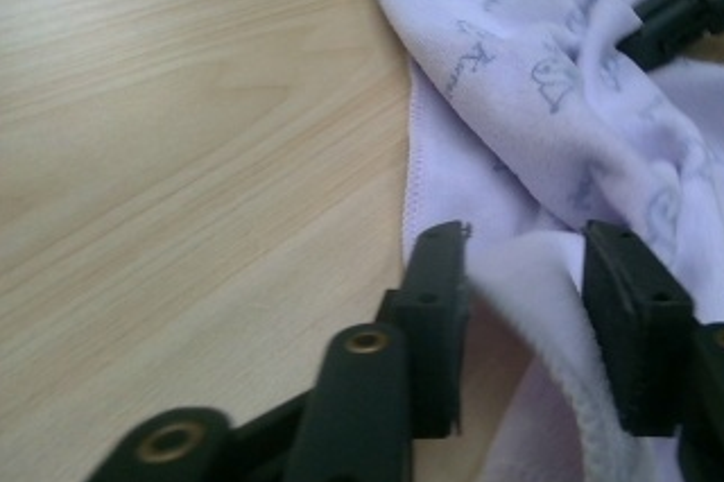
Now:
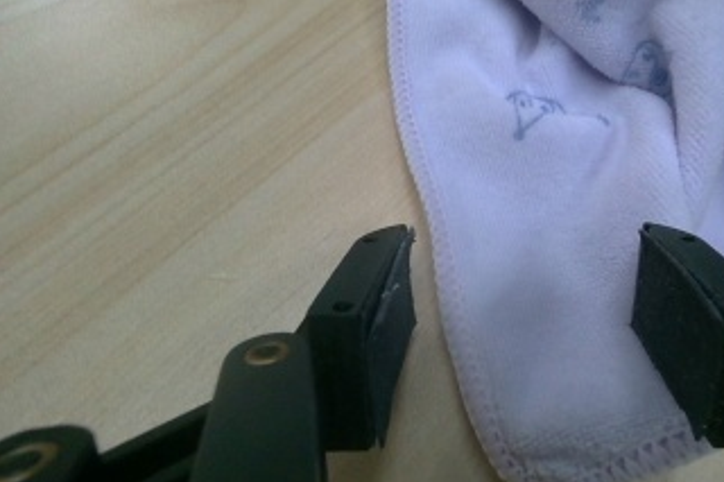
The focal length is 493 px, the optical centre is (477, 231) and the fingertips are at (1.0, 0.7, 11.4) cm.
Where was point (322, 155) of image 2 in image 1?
[342, 215]
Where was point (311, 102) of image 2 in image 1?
[336, 173]
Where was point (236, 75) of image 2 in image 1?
[279, 147]
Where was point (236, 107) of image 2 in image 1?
[278, 172]
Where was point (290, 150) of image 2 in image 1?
[318, 210]
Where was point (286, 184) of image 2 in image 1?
[312, 237]
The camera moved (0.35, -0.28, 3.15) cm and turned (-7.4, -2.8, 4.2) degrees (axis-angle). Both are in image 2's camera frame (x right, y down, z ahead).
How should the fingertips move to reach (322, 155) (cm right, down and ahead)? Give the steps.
In image 1: (342, 215)
Lens distortion: small
Corrected for the turn = (342, 215) rotated by (7.4, 2.8, -4.2) degrees = (363, 160)
Parallax in x = 363 - 322 = 41 px
Pixels from centre = 363 - 477 = -114 px
Depth = (focal length × move right - pixels from centre × move ahead) / parallax = (493 × 0.35 - (-114) × 3.15) / 41 = (172.55 - (-359.1)) / 41 = 531.65 / 41 = 13.0 cm
Right of the camera = (x - centre x) × depth / focal length = (322 - 477) × 13.0 / 493 = -4.1 cm
Down from the camera = (y - centre y) × depth / focal length = (155 - 231) × 13.0 / 493 = -2.0 cm
From the fingertips = (right, down, depth) - fingertips = (-4.1, -2.0, 13.0) - (1.0, 0.7, 11.4) = (-5.1, -2.7, 1.6) cm
Between the fingers? no
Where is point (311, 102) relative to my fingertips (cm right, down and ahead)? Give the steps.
In image 1: (336, 173)
Lens distortion: small
Corrected for the turn = (336, 173) rotated by (7.4, 2.8, -4.2) degrees = (353, 118)
Parallax in x = 353 - 311 = 42 px
Pixels from centre = 353 - 477 = -124 px
Depth = (focal length × move right - pixels from centre × move ahead) / parallax = (493 × 0.35 - (-124) × 3.15) / 42 = (172.55 - (-390.6)) / 42 = 563.15 / 42 = 13.4 cm
Right of the camera = (x - centre x) × depth / focal length = (311 - 477) × 13.4 / 493 = -4.5 cm
Down from the camera = (y - centre y) × depth / focal length = (102 - 231) × 13.4 / 493 = -3.5 cm
From the fingertips = (right, down, depth) - fingertips = (-4.5, -3.5, 13.4) - (1.0, 0.7, 11.4) = (-5.5, -4.2, 2.0) cm
Between the fingers? no
